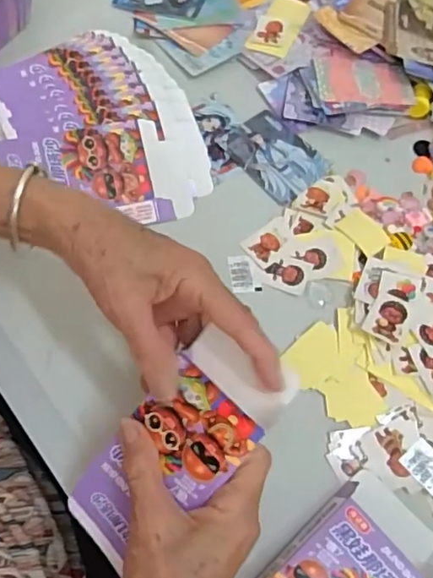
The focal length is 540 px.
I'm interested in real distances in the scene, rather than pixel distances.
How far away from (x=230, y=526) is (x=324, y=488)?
0.114 m

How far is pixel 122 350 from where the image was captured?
398 mm

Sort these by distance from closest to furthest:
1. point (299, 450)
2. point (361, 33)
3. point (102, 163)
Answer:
1. point (299, 450)
2. point (102, 163)
3. point (361, 33)

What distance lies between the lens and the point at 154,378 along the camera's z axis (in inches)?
11.69

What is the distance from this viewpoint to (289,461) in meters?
0.374

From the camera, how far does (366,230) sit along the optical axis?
1.486 ft

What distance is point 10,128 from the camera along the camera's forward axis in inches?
16.79

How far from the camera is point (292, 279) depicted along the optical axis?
1.414 feet

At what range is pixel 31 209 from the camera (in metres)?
0.303

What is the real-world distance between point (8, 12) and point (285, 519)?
0.479m

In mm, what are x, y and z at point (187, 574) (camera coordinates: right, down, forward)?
(-15, 140, 260)

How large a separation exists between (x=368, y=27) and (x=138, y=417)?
439 millimetres

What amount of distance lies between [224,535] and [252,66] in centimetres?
42.6

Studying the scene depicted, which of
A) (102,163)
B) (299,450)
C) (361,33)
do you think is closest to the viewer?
(299,450)

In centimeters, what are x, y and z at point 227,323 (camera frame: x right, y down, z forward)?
(0.5, 1.9, 29.7)

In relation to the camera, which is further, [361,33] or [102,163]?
[361,33]

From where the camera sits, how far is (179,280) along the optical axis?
296 millimetres

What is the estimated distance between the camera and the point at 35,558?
13.96 inches

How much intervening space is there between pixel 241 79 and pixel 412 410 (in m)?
0.336

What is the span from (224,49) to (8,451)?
1.348 ft

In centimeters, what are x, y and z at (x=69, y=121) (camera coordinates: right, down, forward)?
(-11.9, -13.3, 43.5)
